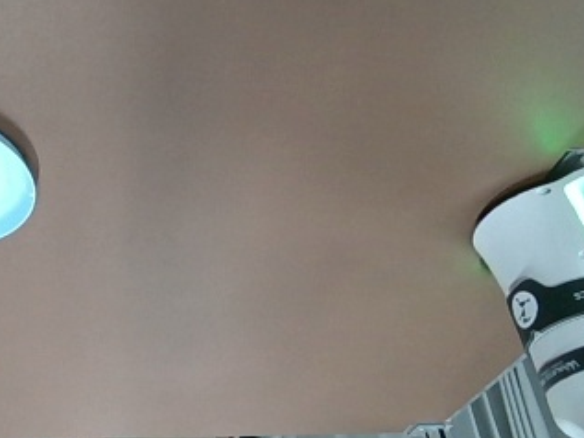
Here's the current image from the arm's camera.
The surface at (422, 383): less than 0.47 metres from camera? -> no
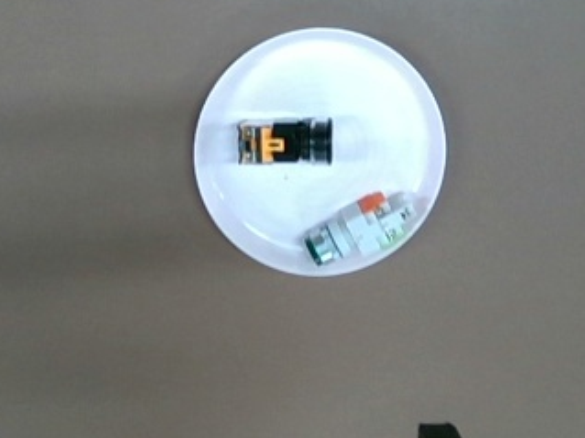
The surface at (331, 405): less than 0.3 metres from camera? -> no
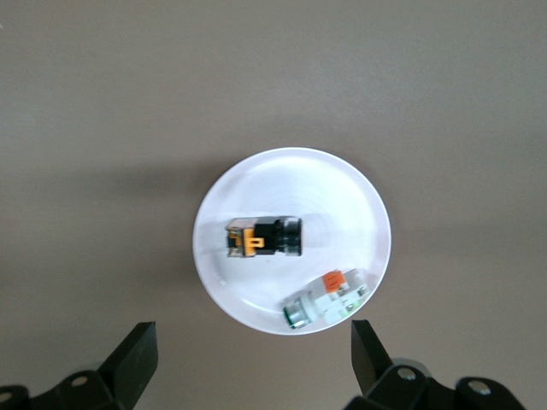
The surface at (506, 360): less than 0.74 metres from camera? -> yes
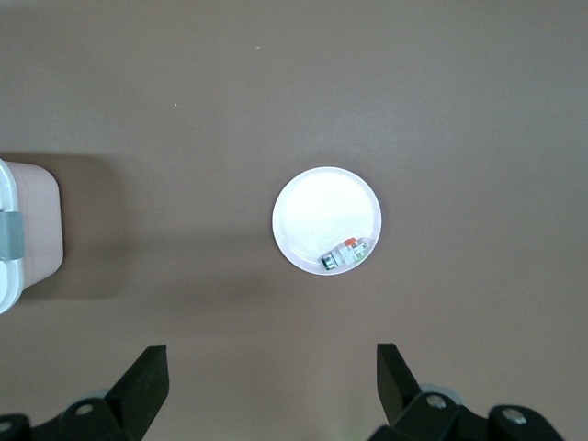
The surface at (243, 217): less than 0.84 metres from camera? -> yes
